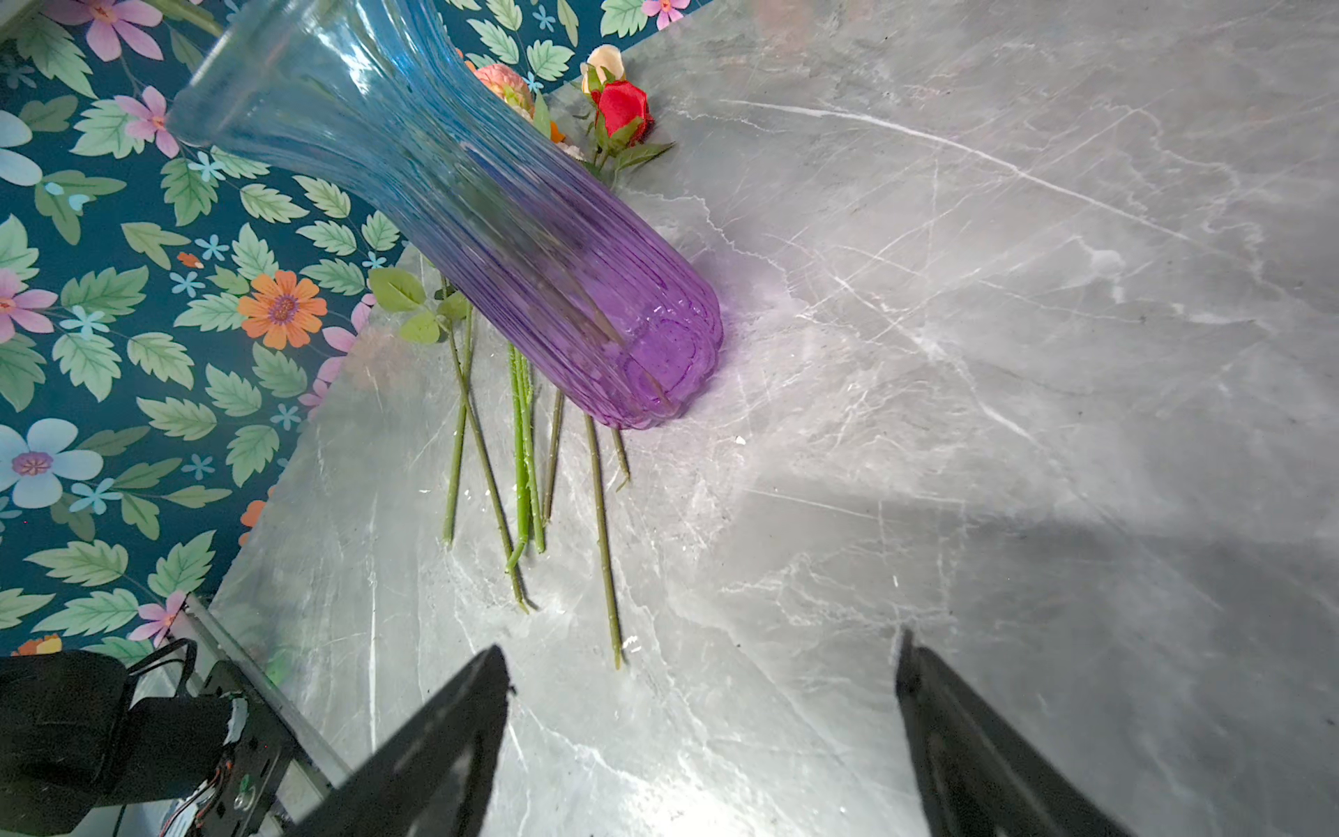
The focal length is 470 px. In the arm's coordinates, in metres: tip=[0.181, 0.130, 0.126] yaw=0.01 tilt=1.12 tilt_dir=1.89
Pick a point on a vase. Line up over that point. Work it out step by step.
Vase: pixel (337, 91)
Where the gripper would land: (860, 693)
Offset right in the image: about -0.081 m
Offset up in the image: about 0.150 m
Image right, in the arm's axes = (cos(yaw), sin(yaw)) = (cos(0.01), sin(0.01)) = (1.000, 0.010)
Image up, in the arm's axes = (-sin(yaw), cos(yaw)) = (-0.010, 1.000)
Move = offset right * image right + offset up * image up = -0.081 * (1.000, 0.010) + 0.150 * (-0.010, 1.000) = (-0.083, 0.149) m
Target = tip + move = (0.181, 0.130) + (-0.083, 0.149) = (0.098, 0.279) m
Distance to move = sqrt((-0.083)^2 + 0.149^2) = 0.171 m
Lined up before moving (within 0.02 m)? 0.171 >= 0.02, so no
